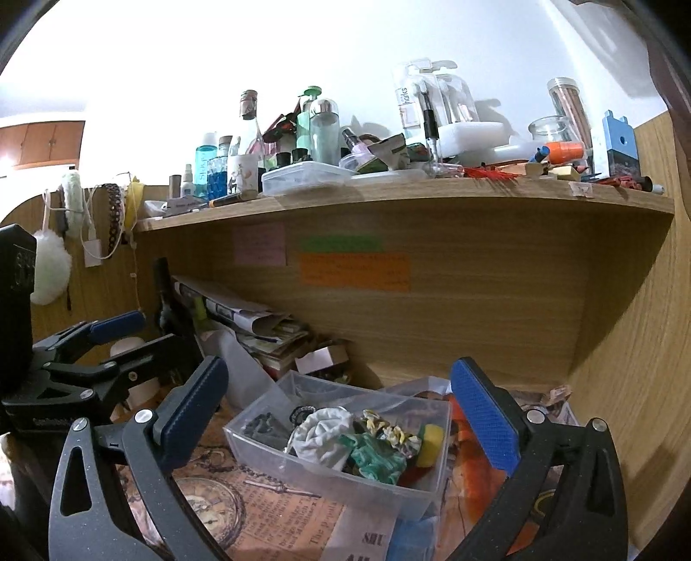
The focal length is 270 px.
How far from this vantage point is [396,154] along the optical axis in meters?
0.182

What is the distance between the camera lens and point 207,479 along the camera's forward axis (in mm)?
254

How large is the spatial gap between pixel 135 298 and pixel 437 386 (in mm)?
592

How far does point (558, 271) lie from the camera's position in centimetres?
31.0

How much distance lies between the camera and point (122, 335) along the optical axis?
170mm

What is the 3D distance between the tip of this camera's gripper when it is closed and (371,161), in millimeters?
175

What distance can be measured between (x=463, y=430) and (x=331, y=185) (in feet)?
1.283

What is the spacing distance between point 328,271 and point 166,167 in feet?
2.016

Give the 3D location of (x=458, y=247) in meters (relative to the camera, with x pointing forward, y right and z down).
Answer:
(0.377, 0.182, -0.059)

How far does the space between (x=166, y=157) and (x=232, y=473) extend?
827 mm

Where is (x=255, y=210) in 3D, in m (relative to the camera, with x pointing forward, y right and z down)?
(0.254, -0.086, -0.076)

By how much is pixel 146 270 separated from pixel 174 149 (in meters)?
0.428

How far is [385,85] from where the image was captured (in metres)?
0.370

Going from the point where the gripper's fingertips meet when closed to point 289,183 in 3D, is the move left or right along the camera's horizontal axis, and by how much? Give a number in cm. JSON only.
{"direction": "left", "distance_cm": 4.3}

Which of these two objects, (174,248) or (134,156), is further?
(134,156)

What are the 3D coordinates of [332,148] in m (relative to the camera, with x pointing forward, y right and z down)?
(0.319, -0.009, -0.181)

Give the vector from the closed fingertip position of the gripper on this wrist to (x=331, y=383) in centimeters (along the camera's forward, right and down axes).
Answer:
(25.2, -1.4, 11.2)

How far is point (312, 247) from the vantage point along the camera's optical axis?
0.482m

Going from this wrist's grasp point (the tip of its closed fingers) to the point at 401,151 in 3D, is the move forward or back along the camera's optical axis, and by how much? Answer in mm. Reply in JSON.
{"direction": "forward", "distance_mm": 52}

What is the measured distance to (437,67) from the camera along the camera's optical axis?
0.916 feet

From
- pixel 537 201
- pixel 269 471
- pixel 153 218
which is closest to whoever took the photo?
pixel 537 201

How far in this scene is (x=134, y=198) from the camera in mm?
357

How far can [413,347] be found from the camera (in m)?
0.444

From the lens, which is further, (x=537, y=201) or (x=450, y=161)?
(x=450, y=161)

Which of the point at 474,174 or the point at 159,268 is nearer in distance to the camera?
the point at 474,174

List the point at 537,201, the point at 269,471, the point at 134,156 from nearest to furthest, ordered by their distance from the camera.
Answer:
the point at 537,201 < the point at 269,471 < the point at 134,156

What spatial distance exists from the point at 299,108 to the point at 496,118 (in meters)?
0.323
